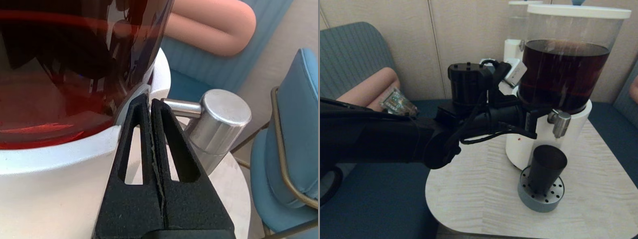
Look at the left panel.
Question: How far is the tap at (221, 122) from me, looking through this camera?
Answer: 12.8 cm, roughly.

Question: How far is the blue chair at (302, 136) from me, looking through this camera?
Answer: 76.0 cm, roughly.

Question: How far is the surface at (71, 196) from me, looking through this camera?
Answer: 14.0 cm, roughly.

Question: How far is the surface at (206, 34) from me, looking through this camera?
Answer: 106.5 cm, roughly.

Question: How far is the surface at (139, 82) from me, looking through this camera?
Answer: 15.3 cm, roughly.

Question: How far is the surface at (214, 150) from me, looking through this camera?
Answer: 13.8 cm, roughly.

